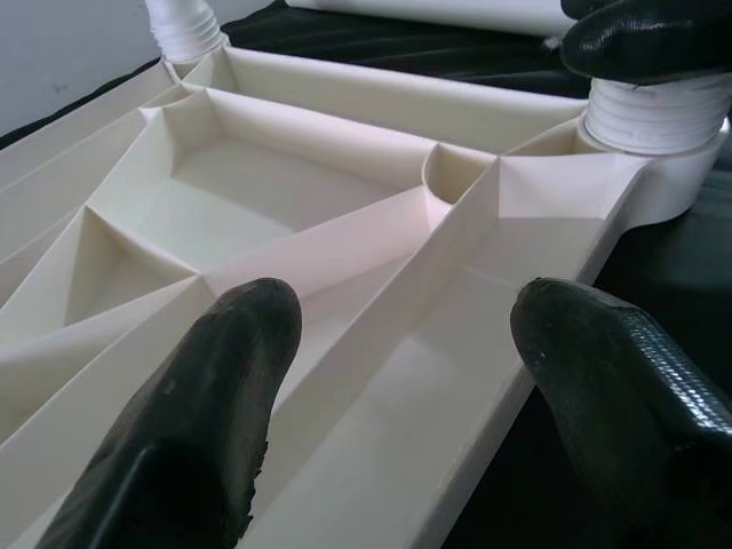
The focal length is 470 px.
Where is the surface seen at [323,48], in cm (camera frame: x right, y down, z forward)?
(-4.1, -19.7, 39.8)

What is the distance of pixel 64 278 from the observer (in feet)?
0.68

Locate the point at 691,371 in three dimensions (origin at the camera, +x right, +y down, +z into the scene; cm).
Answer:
(4.4, 1.3, 6.1)

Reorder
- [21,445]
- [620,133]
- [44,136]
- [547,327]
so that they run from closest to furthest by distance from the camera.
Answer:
[547,327], [21,445], [620,133], [44,136]

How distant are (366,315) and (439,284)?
1.57 inches

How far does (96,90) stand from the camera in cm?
34.6

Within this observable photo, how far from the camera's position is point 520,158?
18.7 cm

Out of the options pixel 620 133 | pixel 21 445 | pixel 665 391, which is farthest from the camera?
pixel 620 133

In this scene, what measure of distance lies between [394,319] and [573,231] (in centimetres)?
8.3

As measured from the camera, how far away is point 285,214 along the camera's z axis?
23.3cm

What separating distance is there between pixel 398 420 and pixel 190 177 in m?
0.21

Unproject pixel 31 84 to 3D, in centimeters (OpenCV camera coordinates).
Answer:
(-23.7, -13.2, 31.6)

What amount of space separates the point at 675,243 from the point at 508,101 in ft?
0.31

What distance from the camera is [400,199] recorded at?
0.19 metres

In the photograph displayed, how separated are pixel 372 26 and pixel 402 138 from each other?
25.3 centimetres

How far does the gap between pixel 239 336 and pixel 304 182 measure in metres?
0.19

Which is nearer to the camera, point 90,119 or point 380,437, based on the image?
point 380,437

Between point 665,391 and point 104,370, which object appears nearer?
point 665,391

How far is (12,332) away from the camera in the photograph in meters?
0.19

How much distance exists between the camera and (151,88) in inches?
13.25

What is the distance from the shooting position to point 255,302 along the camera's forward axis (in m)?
0.08

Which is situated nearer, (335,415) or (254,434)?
(254,434)

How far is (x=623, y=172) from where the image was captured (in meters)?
0.17
